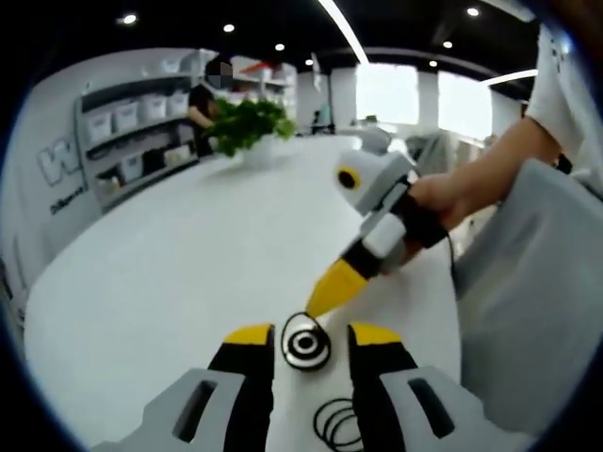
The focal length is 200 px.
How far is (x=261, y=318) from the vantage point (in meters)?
0.193

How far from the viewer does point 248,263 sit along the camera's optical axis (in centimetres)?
27.0

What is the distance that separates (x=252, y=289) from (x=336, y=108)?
537.0 cm

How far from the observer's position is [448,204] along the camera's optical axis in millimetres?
165

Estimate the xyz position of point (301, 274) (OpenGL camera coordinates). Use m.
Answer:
(-0.006, -0.053, -0.247)

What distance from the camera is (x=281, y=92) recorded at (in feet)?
11.101

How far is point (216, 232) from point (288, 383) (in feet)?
0.972

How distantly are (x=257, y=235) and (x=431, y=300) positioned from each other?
0.906 ft

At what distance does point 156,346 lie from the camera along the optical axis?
0.150 meters

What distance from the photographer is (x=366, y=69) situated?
3581 mm

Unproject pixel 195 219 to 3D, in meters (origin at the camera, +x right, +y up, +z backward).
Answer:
(-0.252, 0.027, -0.404)

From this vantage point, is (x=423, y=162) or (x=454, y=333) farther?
(x=423, y=162)

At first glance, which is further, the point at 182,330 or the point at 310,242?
the point at 310,242

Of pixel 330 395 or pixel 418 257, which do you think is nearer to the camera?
pixel 330 395

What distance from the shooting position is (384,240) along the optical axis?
139 millimetres

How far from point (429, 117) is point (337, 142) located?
4.187 m

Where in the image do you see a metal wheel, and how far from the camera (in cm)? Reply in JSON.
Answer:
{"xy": [306, 346], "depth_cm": 14.6}

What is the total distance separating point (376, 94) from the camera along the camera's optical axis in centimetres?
384.4
